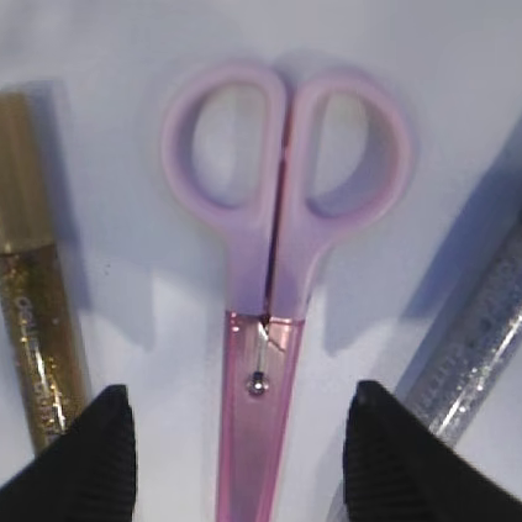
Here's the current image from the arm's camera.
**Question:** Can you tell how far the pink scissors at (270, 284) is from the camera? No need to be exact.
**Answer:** The pink scissors at (270, 284) sits about 14 centimetres away.

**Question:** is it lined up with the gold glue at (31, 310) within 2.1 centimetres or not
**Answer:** no

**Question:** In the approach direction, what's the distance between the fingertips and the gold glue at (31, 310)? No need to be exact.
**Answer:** It's 2 centimetres.

